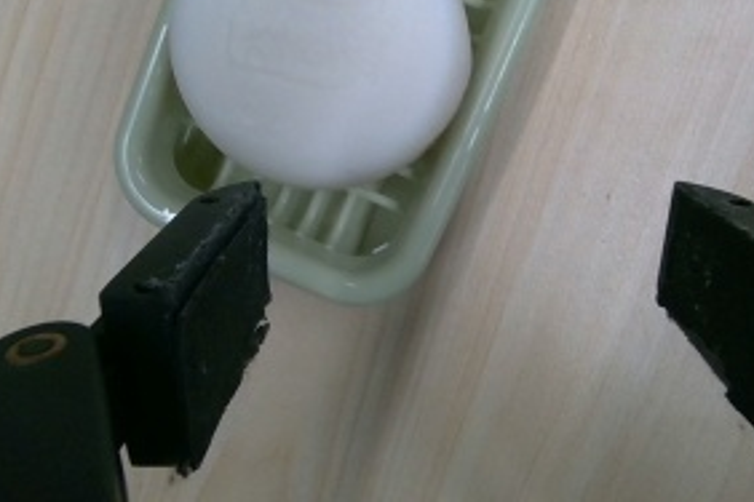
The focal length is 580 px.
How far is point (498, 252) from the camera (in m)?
0.175
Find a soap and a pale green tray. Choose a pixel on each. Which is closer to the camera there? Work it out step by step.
Soap: pixel (316, 33), depth ≈ 11.9 cm
Pale green tray: pixel (354, 236), depth ≈ 16.1 cm
Comparison: 11.9 < 16.1
Closer to the camera: soap
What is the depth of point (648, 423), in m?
0.178
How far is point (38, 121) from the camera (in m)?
0.177
